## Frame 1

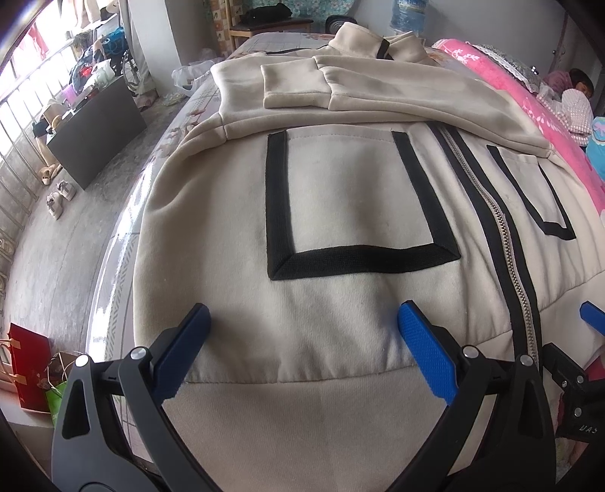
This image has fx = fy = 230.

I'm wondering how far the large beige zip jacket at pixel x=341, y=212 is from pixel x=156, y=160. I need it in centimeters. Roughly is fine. 18cm
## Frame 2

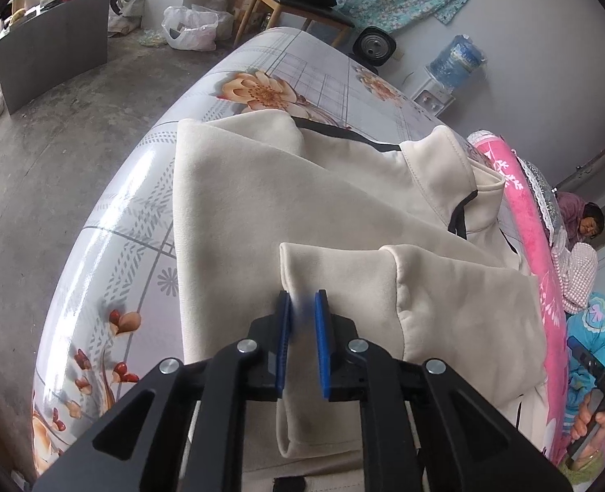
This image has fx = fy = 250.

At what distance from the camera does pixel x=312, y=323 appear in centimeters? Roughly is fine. 12cm
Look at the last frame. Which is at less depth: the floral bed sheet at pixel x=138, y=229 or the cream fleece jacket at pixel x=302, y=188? The floral bed sheet
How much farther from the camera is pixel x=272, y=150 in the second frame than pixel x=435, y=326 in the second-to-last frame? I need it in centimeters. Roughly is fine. 6cm
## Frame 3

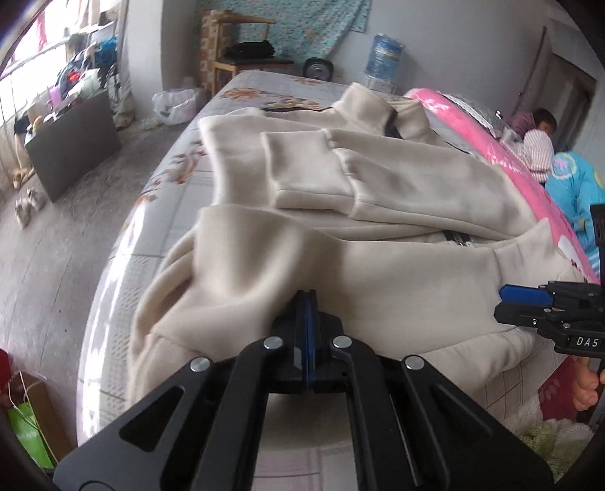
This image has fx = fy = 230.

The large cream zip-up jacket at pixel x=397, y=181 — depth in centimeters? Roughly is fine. 22cm
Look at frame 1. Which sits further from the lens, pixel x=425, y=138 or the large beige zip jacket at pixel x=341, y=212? Pixel x=425, y=138
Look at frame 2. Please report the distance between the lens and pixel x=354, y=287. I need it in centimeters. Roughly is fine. 13cm
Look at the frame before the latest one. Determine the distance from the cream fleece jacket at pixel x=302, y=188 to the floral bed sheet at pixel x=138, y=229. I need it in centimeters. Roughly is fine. 10cm
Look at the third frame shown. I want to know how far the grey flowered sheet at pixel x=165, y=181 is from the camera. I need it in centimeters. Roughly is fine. 19cm
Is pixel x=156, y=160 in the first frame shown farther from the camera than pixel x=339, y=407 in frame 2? Yes
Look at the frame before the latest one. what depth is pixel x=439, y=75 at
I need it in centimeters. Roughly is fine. 121cm
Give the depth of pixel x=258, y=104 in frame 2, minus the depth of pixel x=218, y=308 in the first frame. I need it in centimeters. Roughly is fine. 8cm
